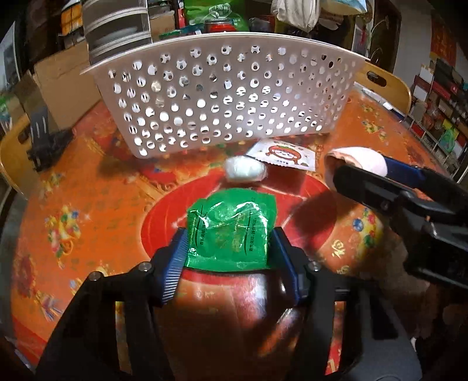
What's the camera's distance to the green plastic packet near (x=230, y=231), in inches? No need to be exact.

around 4 in

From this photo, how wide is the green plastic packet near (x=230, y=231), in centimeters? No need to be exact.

around 6 cm

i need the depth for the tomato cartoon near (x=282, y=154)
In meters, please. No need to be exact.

around 0.17 m

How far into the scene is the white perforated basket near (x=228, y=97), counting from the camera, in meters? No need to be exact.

around 0.14 m

